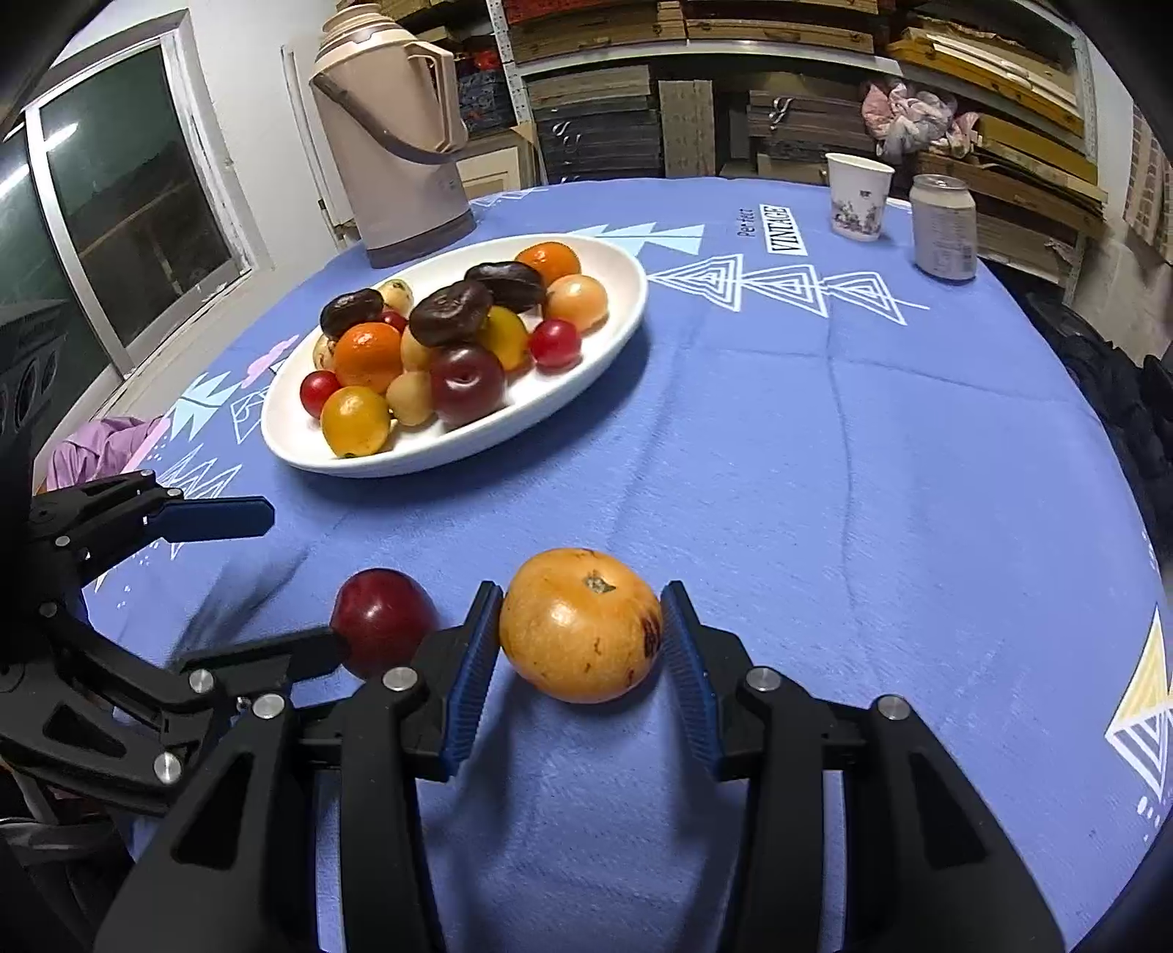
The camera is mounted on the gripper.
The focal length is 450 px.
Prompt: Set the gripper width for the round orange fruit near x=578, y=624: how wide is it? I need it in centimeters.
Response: 4.1 cm

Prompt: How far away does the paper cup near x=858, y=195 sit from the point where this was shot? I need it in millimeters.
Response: 304 mm

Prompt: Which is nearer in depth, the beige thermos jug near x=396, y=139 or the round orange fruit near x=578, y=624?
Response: The round orange fruit

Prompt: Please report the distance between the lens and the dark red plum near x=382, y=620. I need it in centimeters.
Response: 13.1 cm

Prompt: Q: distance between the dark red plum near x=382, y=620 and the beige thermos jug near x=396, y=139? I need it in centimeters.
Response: 50.5 cm

